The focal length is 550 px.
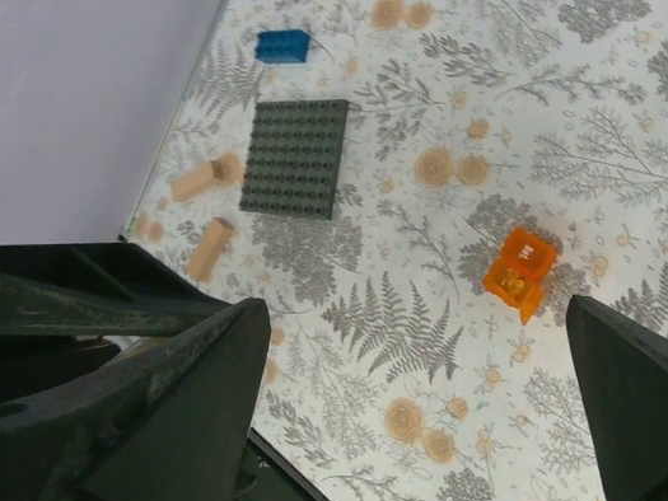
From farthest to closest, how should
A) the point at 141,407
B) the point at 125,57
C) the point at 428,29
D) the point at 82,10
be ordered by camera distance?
1. the point at 125,57
2. the point at 82,10
3. the point at 428,29
4. the point at 141,407

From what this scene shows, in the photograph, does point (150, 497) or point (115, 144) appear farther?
point (115, 144)

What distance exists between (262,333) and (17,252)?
0.113 m

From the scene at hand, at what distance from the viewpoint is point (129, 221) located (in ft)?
2.647

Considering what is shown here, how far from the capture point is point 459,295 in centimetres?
48.7

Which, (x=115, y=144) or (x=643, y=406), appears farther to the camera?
(x=115, y=144)

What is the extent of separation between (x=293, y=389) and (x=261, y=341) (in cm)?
45.8

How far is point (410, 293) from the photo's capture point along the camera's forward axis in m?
0.518

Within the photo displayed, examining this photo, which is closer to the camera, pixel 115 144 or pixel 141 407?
pixel 141 407

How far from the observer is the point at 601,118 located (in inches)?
16.72

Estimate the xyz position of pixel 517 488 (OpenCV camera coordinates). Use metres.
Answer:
(0.151, 0.198, 0.439)

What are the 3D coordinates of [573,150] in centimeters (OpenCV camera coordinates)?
(20.1, -8.4, 43.6)

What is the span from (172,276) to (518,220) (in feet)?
1.065

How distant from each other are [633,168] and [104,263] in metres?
0.377

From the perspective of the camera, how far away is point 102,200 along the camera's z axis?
0.836 m

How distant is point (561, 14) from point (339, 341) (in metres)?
0.372

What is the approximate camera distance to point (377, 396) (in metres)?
0.528

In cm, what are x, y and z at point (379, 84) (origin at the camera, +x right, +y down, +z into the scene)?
(4.8, -17.1, 56.4)

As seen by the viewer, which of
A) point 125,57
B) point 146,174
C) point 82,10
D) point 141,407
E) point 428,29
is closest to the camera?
point 141,407

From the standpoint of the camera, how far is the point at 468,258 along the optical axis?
48.5cm

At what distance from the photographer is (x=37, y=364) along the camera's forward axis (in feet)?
0.733

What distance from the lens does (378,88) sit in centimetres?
56.5

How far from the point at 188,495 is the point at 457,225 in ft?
1.378
